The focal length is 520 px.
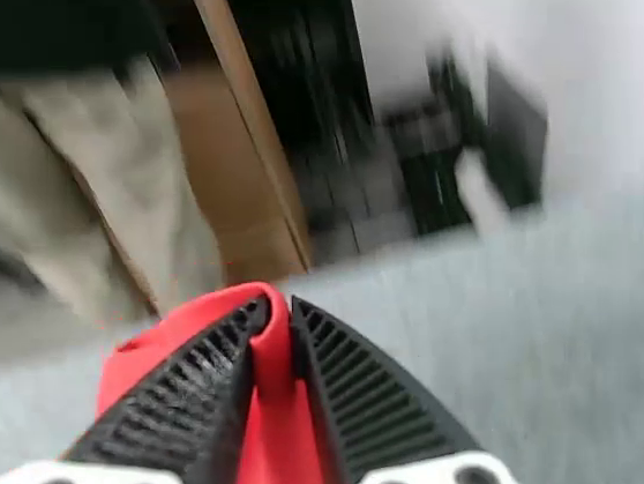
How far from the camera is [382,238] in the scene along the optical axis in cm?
111.8

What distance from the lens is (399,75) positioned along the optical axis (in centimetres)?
116.2

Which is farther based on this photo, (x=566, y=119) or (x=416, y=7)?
(x=416, y=7)

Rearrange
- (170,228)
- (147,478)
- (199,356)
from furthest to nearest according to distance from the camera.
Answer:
(170,228), (199,356), (147,478)

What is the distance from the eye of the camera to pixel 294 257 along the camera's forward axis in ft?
3.401

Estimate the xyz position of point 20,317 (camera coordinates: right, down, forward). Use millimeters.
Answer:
(-765, 190, 1334)

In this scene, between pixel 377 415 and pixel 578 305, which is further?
pixel 578 305

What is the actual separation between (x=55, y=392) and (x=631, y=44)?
2.337ft

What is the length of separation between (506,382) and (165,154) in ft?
1.746

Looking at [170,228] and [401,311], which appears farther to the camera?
[170,228]

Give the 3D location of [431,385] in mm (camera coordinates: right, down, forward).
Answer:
(82, 108, 399)

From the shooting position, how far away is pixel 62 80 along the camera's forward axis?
0.622m

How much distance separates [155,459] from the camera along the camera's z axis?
82 mm

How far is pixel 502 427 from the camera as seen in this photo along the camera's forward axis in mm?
366

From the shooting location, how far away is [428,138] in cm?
123.6

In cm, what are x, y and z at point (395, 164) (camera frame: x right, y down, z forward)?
(17.4, -18.4, 124.5)

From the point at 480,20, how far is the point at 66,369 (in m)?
0.817

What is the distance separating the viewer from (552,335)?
39.6 cm

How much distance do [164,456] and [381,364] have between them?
0.043 m

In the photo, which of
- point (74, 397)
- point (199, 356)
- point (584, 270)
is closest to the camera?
point (199, 356)

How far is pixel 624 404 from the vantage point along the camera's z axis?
353 mm

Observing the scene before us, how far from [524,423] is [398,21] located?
3.001 ft

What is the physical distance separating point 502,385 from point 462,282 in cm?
9.5
